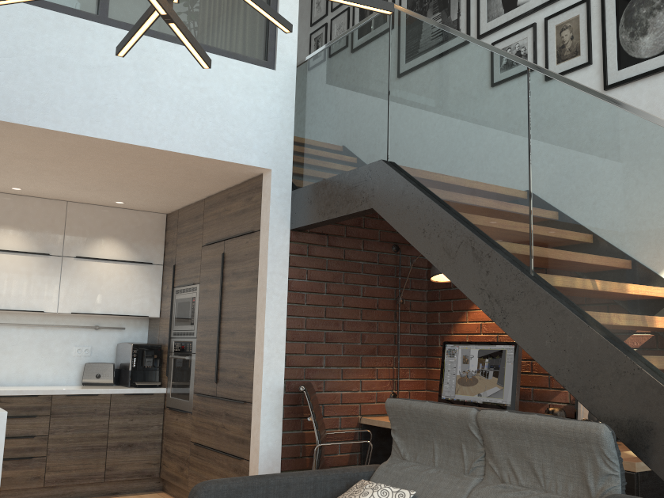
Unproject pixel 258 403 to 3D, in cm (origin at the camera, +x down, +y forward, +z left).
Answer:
(99, 456, 47)

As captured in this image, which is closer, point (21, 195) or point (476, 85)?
point (476, 85)

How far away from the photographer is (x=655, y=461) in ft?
7.74

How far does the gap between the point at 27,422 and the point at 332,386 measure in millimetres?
2441

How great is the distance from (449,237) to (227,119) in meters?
1.93

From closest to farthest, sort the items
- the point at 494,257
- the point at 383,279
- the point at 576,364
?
the point at 576,364 < the point at 494,257 < the point at 383,279

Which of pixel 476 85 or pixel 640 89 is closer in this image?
pixel 476 85

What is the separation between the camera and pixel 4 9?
13.0 ft

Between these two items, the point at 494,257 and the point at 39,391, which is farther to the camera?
the point at 39,391

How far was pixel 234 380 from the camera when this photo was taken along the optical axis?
4.91 metres

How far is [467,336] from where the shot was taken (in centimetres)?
494

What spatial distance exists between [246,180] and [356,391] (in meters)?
1.70

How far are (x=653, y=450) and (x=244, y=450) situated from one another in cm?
292

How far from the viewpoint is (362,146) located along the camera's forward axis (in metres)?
4.19

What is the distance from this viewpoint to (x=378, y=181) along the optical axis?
3930mm

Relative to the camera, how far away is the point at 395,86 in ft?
13.0

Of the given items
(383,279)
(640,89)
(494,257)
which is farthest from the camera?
(383,279)

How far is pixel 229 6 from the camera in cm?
476

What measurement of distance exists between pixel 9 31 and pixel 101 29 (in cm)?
51

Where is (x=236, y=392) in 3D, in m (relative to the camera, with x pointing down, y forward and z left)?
(0.98, 4.86, 0.66)

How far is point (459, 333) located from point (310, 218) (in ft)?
4.60

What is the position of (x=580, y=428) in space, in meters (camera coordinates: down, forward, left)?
(0.63, 2.45, -0.87)

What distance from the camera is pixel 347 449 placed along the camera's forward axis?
15.9 ft
